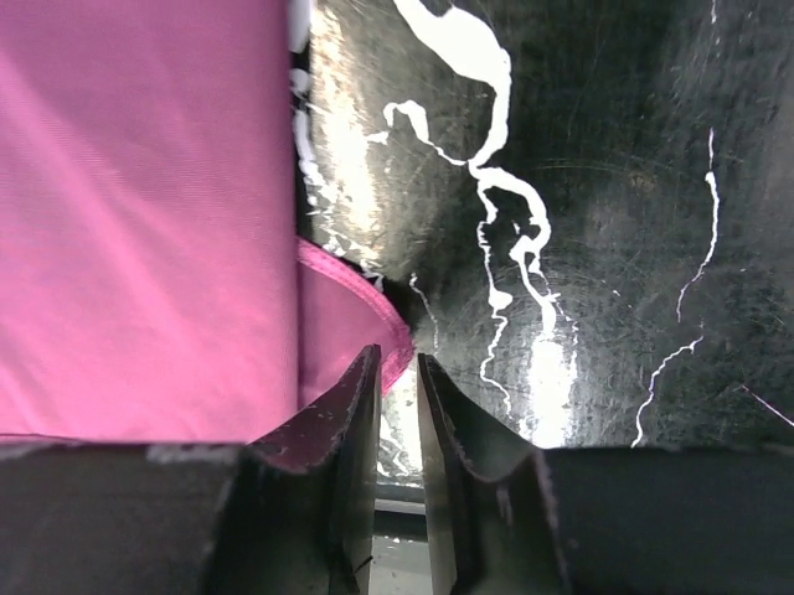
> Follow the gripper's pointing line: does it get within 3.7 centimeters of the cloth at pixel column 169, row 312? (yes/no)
No.
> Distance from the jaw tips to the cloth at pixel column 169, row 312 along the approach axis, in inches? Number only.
1.3
